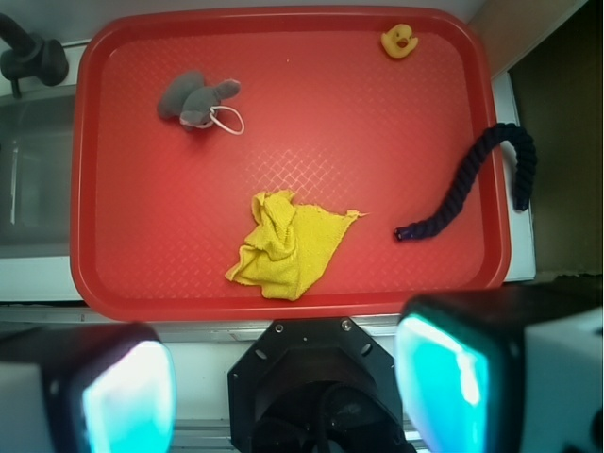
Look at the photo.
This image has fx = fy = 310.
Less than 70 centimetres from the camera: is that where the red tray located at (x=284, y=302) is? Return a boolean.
true
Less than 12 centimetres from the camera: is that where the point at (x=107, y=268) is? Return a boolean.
false
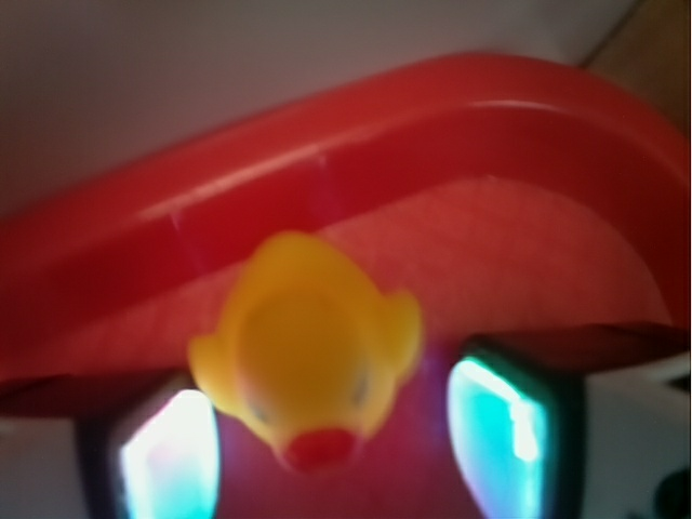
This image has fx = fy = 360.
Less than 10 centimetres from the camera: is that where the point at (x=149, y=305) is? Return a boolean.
true
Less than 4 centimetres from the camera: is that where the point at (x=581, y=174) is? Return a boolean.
false
